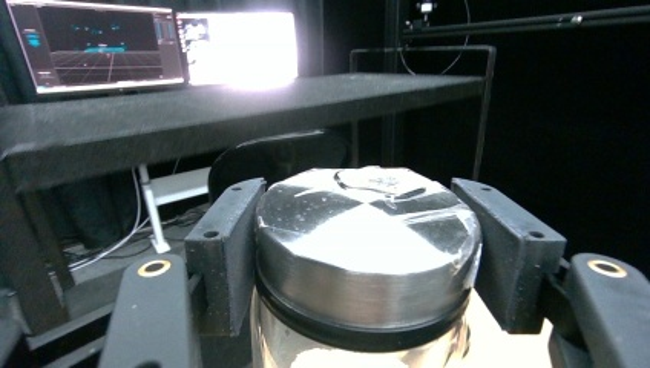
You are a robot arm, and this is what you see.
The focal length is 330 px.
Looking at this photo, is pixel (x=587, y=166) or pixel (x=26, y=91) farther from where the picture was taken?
Pixel (x=26, y=91)
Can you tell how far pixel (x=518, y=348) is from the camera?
35.7 cm
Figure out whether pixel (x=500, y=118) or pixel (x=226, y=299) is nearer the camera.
Pixel (x=226, y=299)
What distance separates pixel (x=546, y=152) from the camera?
113.7 cm
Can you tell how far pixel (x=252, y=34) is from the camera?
172.1 cm
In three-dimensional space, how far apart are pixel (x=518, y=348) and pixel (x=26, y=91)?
195.5 cm
